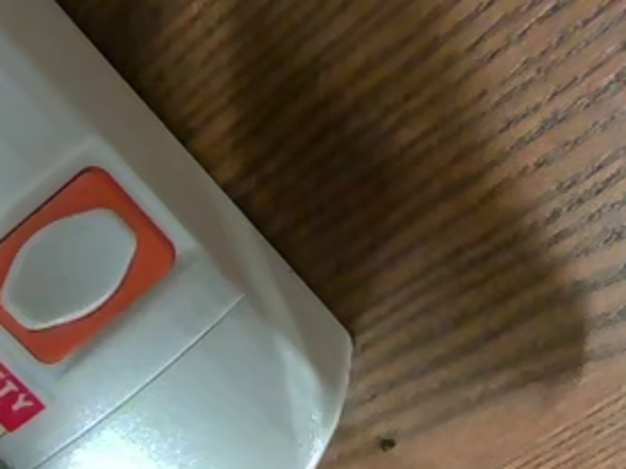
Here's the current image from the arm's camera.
[request] Actual length of the orange switch @ (x=83, y=258), please. Round it. Tell me briefly.
[reply] Taking its longest dimension, the orange switch @ (x=83, y=258) measures about 1 inch.
